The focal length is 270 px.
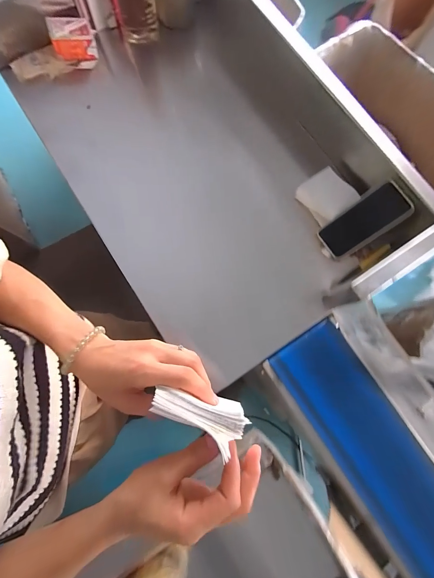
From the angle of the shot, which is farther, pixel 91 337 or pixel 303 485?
pixel 303 485

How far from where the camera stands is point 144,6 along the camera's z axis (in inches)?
22.42

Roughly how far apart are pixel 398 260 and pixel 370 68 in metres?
0.660

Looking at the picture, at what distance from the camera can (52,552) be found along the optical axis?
0.252 metres

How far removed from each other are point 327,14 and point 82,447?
2.578 m

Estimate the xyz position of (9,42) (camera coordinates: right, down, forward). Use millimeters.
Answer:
(-462, -550, 593)

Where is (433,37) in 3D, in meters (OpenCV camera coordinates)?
(0.981, -1.142, 1.207)

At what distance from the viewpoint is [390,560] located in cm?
46.8

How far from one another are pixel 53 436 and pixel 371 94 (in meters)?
1.116

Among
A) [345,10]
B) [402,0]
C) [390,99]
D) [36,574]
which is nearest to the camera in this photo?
[36,574]

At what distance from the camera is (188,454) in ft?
0.839

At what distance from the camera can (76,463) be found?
0.461m

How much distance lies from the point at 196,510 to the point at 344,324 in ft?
1.261

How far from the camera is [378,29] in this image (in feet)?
2.450

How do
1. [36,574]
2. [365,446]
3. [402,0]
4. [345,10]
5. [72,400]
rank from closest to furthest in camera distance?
[36,574]
[72,400]
[365,446]
[402,0]
[345,10]

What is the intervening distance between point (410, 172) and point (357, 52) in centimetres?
53.9

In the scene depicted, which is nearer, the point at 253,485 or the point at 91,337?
the point at 253,485

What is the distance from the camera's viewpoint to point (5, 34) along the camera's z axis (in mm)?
587

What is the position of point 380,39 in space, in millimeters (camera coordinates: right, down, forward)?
(445, -682, 725)

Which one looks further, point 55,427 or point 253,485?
point 55,427

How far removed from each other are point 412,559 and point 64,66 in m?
1.172

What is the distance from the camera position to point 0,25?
22.80 inches

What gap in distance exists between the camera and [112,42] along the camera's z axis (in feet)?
2.137
